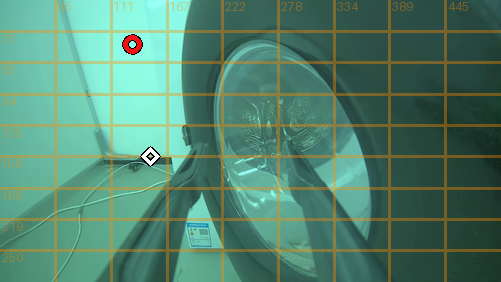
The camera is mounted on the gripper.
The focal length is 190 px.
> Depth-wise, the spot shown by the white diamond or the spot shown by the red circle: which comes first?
The spot shown by the red circle.
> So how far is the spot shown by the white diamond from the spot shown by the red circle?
~62.4 centimeters.
